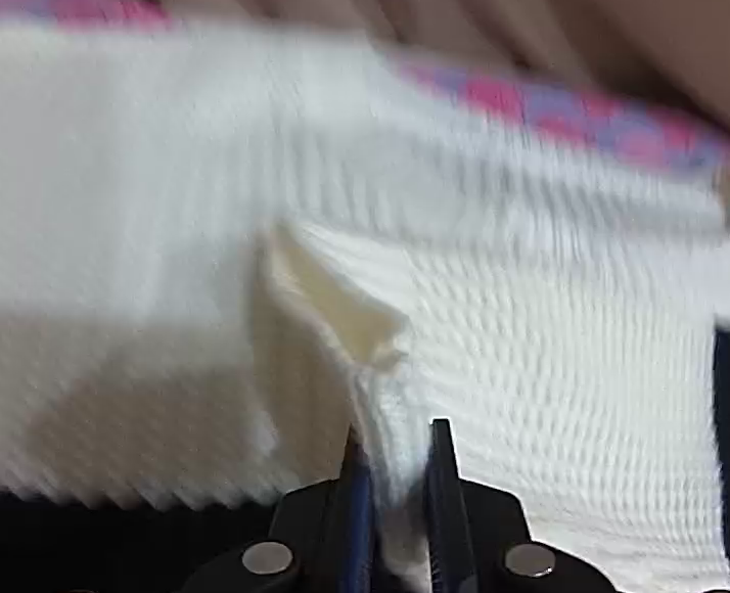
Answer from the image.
| pixel (x=500, y=291) depth | 17.3 cm |
| pixel (x=234, y=335) depth | 15.1 cm |
| pixel (x=675, y=330) depth | 19.6 cm |
| pixel (x=228, y=336) depth | 15.0 cm |
| pixel (x=633, y=256) depth | 21.1 cm |
| pixel (x=138, y=548) depth | 12.0 cm |
